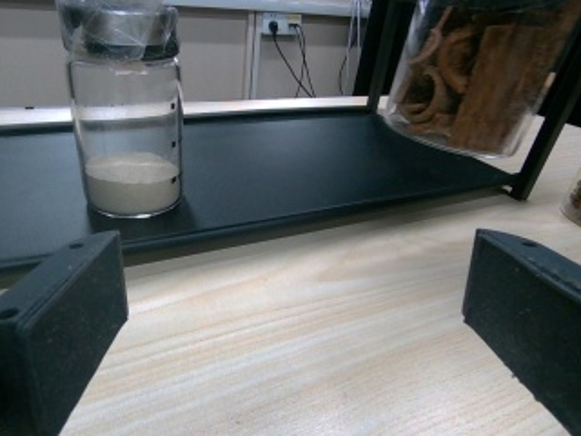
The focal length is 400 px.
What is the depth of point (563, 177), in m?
0.369
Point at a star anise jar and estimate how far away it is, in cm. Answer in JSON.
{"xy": [483, 44], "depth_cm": 15.3}
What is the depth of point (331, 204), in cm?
26.3
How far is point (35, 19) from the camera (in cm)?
130.5
